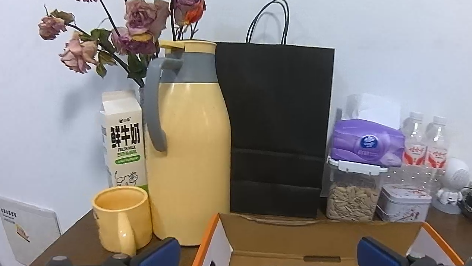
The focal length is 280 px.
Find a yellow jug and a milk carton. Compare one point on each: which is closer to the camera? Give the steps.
Yellow jug: pixel (189, 134), depth: about 37.3 cm
Milk carton: pixel (120, 113), depth: about 44.7 cm
Compare the depths: 37.3 < 44.7
Closer: yellow jug
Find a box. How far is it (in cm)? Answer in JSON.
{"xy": [236, 245], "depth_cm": 40.8}
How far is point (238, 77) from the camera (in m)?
0.494
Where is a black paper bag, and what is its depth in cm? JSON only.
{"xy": [276, 90], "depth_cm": 49.2}
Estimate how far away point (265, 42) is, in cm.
56.1
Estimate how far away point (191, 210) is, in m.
0.408
